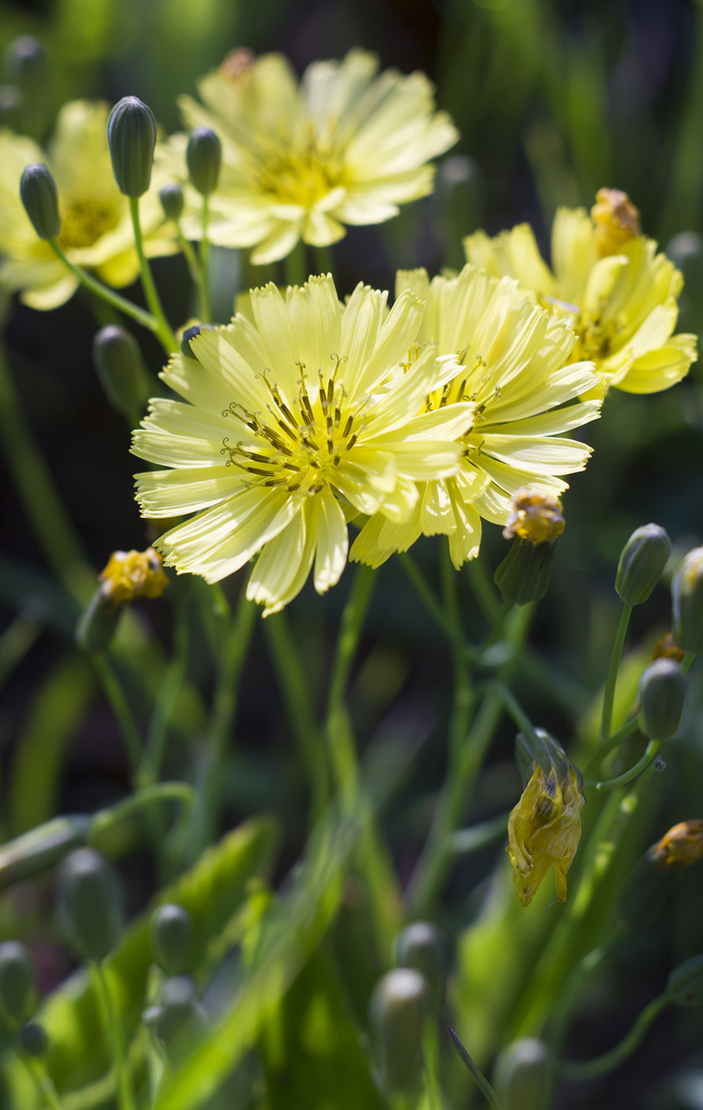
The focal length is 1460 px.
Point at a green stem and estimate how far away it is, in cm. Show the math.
Position in the image: (150, 283)
Endpoints: (129, 198), (169, 352)
Size in the image = √((169 - 129)² + (352 - 198)²) = 159 px
True size ≈ 1.2 cm
Distance = focal length · true size / size in the image = 1460 · 1.2 / 159 = 11.0 cm
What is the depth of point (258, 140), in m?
0.133
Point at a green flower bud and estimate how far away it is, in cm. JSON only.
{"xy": [399, 1026], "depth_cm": 9.4}
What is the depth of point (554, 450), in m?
0.100
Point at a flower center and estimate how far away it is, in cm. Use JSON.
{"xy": [295, 435], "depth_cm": 10.5}
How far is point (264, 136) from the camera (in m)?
0.134
